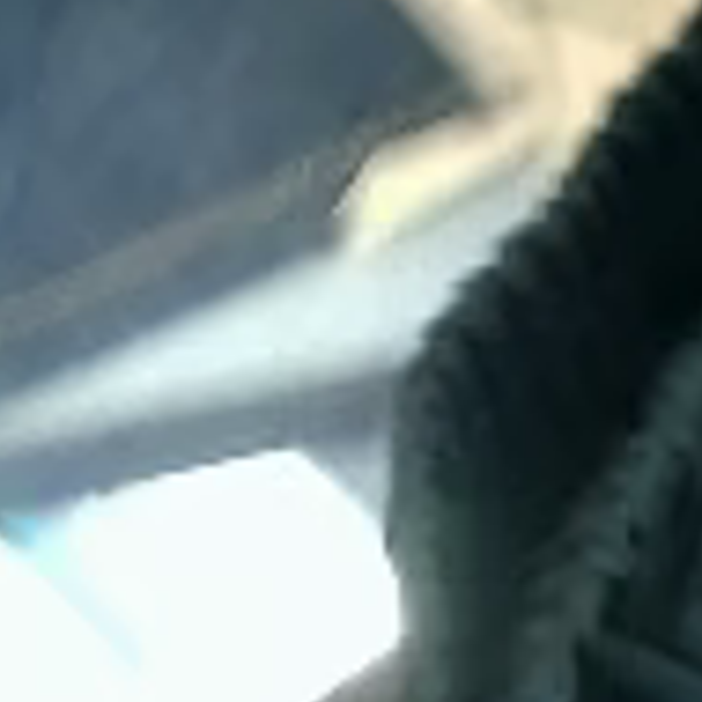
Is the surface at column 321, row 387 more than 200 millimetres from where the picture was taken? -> yep
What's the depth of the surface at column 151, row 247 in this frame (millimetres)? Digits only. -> 332
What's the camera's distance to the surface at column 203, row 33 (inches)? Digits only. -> 12.7
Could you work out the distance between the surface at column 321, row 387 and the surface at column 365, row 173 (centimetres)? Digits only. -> 4.1
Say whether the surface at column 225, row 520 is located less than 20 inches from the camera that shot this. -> yep
